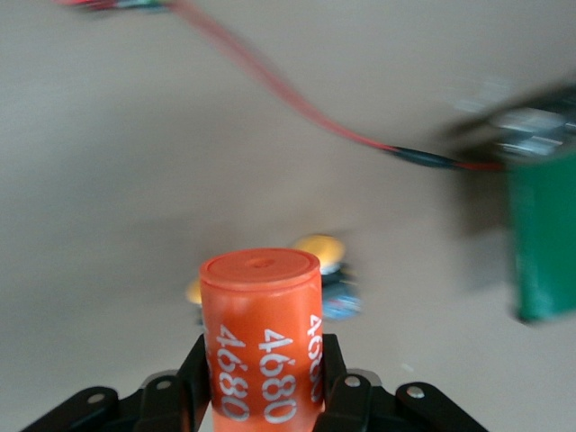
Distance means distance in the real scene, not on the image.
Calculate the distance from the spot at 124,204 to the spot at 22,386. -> Approx. 258 millimeters.
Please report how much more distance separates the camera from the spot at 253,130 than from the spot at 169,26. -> Approx. 36 millimeters.
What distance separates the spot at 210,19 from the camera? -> Approx. 232 millimeters.
